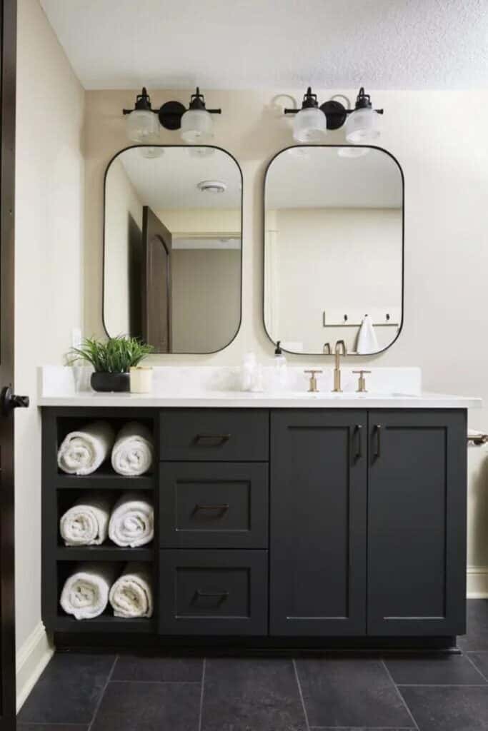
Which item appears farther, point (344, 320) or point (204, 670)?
point (344, 320)

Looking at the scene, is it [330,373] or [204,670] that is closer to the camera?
[204,670]

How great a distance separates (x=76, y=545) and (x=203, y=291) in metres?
1.16

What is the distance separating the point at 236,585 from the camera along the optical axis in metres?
1.75

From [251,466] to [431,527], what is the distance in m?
0.66

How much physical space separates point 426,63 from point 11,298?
188 cm

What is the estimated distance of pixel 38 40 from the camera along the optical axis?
1.74 meters

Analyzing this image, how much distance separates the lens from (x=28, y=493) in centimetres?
165

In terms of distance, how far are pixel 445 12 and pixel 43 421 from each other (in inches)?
79.0

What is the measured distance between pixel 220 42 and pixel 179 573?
1975 mm

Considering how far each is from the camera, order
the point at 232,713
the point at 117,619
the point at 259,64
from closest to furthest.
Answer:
the point at 232,713 → the point at 117,619 → the point at 259,64

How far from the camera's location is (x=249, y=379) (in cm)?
219

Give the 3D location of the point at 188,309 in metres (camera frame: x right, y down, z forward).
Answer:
(-0.25, -0.25, 2.27)

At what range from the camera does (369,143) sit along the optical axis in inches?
89.9

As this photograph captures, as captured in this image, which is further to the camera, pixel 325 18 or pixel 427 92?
pixel 427 92

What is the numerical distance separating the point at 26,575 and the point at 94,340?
1.01m

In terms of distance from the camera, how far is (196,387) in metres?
2.29

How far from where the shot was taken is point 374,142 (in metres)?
2.29

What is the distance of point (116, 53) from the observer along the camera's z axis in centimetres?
203

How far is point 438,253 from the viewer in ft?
7.55

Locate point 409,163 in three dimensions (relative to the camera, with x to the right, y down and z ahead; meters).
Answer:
(0.75, -0.92, 2.30)

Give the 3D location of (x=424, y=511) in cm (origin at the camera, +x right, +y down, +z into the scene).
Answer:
(62, 51, 176)

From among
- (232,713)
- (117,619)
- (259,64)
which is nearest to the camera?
(232,713)
